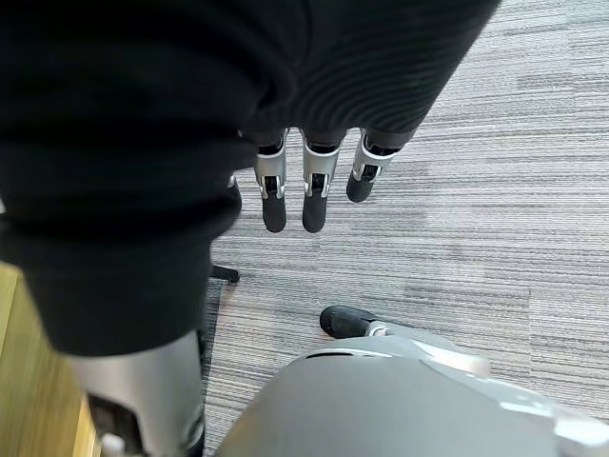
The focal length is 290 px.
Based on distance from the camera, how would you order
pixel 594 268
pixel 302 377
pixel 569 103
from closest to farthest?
pixel 302 377
pixel 594 268
pixel 569 103

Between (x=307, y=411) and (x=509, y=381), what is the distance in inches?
20.38

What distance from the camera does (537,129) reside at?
0.509 m

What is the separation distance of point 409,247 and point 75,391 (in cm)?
56.7

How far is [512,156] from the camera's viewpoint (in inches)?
20.24

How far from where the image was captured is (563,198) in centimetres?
47.8

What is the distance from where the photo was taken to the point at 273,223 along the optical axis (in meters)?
0.168

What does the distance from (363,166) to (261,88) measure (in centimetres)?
9.5

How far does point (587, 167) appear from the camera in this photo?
18.69 inches

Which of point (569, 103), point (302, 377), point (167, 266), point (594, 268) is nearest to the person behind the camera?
point (167, 266)

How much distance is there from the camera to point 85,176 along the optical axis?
0.041 m

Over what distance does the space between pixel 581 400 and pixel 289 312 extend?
1.588ft

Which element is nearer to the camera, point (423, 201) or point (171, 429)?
point (171, 429)

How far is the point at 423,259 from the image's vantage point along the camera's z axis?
1.730ft

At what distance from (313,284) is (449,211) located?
0.954 feet

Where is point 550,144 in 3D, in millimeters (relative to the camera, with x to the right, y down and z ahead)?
(446, -169, 498)

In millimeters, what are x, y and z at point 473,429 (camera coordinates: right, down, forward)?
(58, 63, 94)

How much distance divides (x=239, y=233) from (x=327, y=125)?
60.4 cm

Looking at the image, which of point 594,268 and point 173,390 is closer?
point 173,390

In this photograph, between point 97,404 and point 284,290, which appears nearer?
point 97,404

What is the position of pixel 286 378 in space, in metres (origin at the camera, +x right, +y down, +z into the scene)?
(-0.004, 0.056, 0.117)

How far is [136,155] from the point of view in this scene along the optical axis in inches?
1.67

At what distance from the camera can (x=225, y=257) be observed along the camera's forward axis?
0.659 m
